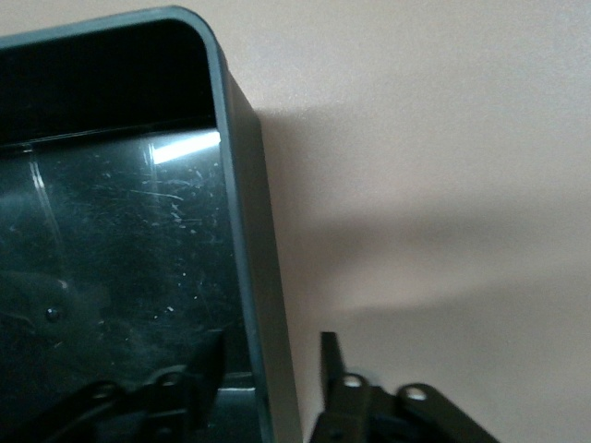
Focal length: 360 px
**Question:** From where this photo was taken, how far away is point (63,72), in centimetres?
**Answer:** 13.0 centimetres

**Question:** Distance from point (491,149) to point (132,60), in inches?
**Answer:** 7.1 inches

